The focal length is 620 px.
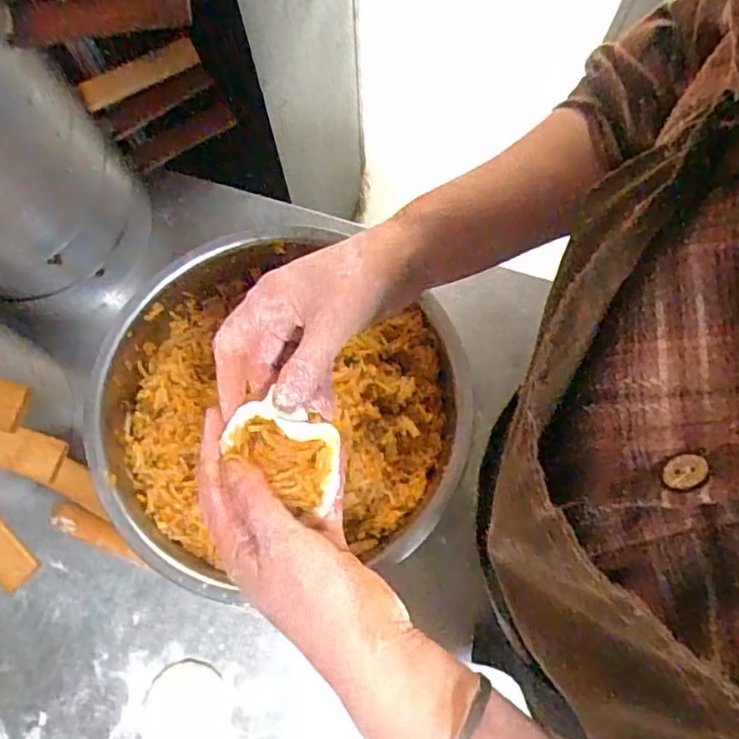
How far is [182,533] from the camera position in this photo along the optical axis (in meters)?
0.474

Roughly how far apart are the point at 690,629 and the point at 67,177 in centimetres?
49.7

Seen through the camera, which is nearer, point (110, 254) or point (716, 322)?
point (716, 322)

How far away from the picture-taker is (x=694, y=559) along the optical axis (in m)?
0.166

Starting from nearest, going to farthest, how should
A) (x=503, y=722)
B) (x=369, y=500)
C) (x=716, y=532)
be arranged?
(x=716, y=532), (x=503, y=722), (x=369, y=500)

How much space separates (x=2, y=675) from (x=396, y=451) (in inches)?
15.10

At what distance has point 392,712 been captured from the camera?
25.6cm

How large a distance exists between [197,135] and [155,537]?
377mm

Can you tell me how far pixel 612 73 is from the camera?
0.325 meters

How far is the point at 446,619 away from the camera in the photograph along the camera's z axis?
55.4cm

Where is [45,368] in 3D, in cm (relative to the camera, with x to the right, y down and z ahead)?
(-28.4, -0.1, 54.0)

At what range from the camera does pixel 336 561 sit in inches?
11.10

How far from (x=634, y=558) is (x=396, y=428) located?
31.7 cm

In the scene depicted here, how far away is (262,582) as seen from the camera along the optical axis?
0.279m

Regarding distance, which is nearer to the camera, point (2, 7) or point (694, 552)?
point (694, 552)

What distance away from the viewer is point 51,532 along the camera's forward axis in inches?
21.12

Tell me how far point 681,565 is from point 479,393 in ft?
1.409

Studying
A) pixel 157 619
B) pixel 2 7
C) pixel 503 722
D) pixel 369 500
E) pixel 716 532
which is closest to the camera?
pixel 716 532

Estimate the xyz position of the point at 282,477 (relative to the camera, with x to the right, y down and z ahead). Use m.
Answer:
(-0.045, 0.057, 0.322)

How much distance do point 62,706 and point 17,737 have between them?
4.2 centimetres

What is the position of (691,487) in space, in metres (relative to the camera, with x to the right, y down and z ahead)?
(0.086, 0.032, 0.165)

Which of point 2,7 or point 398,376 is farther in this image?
point 398,376

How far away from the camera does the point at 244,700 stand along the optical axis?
0.514 meters
